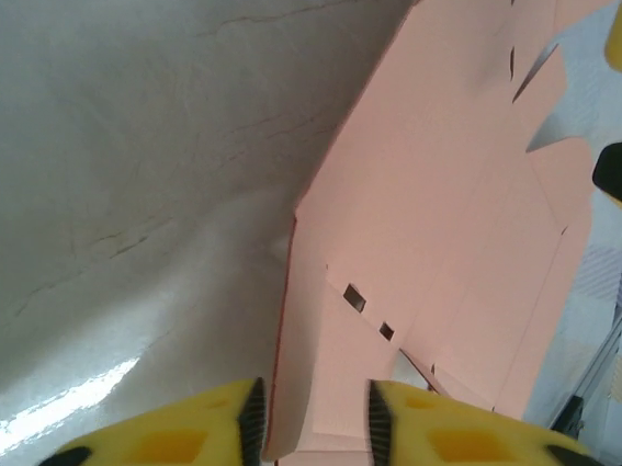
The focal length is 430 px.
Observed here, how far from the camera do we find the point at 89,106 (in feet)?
0.31

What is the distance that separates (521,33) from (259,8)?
167mm

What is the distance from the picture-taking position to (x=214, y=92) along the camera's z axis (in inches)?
4.46

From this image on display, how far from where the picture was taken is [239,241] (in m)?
0.13

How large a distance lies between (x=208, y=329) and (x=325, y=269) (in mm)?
45

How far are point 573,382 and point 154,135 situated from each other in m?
0.54

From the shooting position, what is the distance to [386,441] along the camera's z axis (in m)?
0.07

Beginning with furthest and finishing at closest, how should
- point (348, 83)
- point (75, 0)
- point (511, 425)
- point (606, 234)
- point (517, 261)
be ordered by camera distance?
point (606, 234) > point (517, 261) > point (348, 83) > point (75, 0) > point (511, 425)

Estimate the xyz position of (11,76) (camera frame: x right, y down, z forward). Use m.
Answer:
(-0.058, -0.030, 0.083)

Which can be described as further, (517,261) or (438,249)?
(517,261)

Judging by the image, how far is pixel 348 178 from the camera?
15.0cm

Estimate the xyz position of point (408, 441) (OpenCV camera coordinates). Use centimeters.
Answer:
(1.5, 3.1, 6.3)

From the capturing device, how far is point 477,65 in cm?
19.6

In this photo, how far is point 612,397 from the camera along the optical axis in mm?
685

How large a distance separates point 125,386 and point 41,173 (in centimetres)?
5.7

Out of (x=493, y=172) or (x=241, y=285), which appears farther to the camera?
(x=493, y=172)

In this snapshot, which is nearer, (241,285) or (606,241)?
(241,285)

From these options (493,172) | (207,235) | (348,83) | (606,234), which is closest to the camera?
(207,235)

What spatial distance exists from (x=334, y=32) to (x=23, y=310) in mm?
116

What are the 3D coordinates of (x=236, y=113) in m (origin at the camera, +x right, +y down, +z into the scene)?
(-0.021, -0.033, 0.119)

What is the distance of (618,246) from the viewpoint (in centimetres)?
51.5

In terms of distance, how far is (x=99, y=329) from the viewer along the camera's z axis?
0.10 meters

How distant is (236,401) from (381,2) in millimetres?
138
